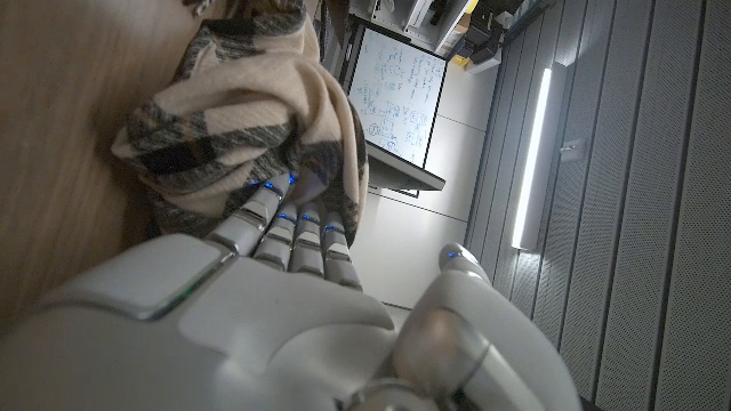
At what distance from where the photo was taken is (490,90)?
95.91 inches

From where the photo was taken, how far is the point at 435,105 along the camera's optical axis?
6.949ft

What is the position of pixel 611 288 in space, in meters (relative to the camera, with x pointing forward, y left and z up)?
(1.236, -1.225, -0.345)

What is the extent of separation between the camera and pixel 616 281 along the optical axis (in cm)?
122.2

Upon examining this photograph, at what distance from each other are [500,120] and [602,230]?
4.133 ft

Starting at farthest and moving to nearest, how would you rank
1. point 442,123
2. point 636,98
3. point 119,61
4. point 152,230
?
point 442,123, point 636,98, point 152,230, point 119,61

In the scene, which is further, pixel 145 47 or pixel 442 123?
pixel 442 123

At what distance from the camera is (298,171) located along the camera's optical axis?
0.184 m

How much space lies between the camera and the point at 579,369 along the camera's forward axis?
1.287m

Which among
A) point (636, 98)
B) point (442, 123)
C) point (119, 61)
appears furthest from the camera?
point (442, 123)

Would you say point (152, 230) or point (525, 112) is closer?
point (152, 230)

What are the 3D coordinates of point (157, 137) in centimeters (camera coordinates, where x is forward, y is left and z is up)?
(12.4, 10.0, 3.4)

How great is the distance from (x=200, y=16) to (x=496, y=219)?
2.272 meters

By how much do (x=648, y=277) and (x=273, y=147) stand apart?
1.659 metres

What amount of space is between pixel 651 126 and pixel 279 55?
1832mm

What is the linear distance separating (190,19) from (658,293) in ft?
5.570

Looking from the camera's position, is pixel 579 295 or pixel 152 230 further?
pixel 579 295

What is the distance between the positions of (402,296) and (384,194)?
87.6 centimetres

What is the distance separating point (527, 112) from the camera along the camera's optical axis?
199.2 cm

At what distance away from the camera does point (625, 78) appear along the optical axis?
4.522 feet

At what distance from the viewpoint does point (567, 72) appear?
1.738m

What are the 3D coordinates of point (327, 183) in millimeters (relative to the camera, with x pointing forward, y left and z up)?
(187, 25, 19)

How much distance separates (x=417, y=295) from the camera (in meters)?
2.337
